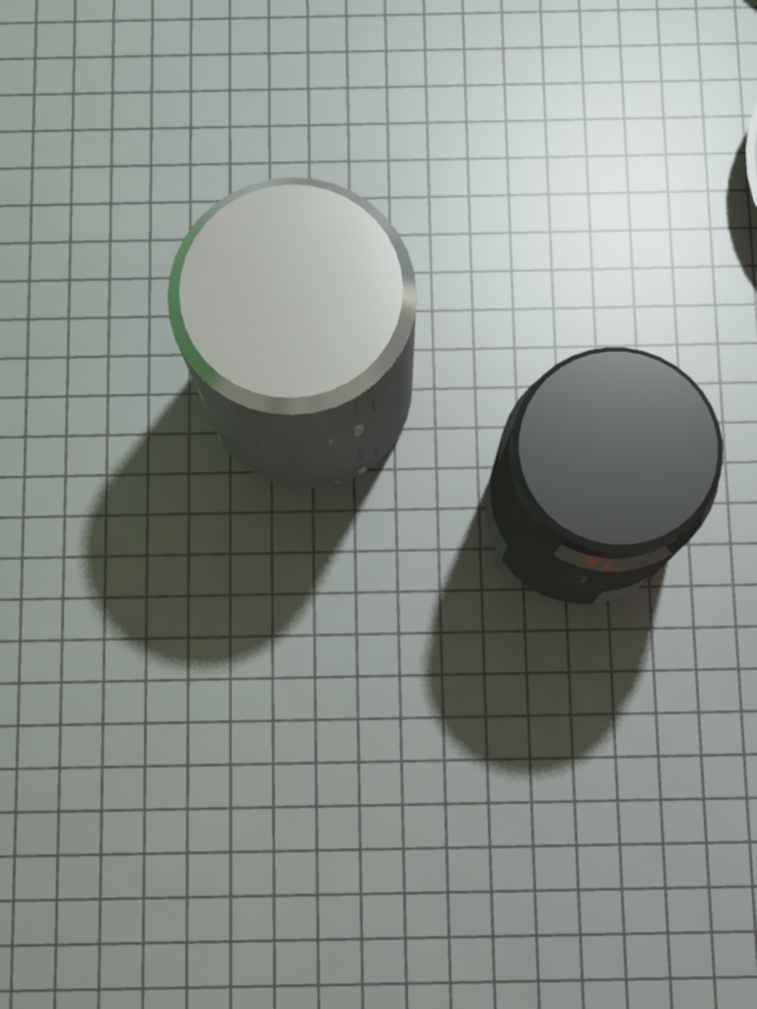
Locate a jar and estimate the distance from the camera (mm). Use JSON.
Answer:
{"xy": [602, 474], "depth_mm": 473}

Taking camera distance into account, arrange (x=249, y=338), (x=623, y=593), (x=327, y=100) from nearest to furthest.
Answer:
(x=249, y=338) → (x=623, y=593) → (x=327, y=100)

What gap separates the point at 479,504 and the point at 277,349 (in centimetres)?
13.0

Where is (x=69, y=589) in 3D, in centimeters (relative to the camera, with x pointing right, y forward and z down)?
(-10.9, 56.6, 3.0)

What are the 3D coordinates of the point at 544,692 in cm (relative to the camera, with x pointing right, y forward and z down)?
(5.8, 55.7, 6.5)

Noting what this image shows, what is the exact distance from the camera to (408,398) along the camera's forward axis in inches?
21.65

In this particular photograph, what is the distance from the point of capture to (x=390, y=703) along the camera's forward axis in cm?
55.7

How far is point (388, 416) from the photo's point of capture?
0.523 metres

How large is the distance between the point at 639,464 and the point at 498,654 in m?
0.113

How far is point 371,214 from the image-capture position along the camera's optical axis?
477mm

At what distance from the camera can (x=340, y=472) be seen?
553mm

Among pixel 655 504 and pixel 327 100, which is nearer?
pixel 655 504

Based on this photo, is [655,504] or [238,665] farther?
[238,665]

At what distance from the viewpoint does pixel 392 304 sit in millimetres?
471

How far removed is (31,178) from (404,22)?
0.502 ft

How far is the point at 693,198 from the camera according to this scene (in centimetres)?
59.4

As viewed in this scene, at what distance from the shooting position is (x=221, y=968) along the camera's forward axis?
54.0 cm

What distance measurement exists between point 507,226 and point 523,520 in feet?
0.488
